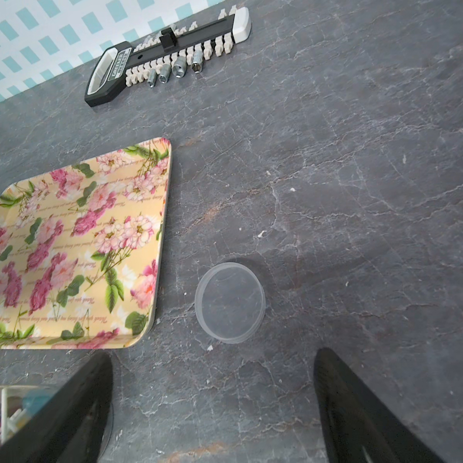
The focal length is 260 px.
Distance, the lid near 230,294 to the flowered tray near 58,286? Tell me briefly. Around 0.195 meters, point to point.
How wide must the gripper open to fit around the lid near 230,294? Tell me briefly. Just about 0.056 meters.
i need the depth for the lid near 230,294
Answer in a sentence. The depth is 0.206 meters.
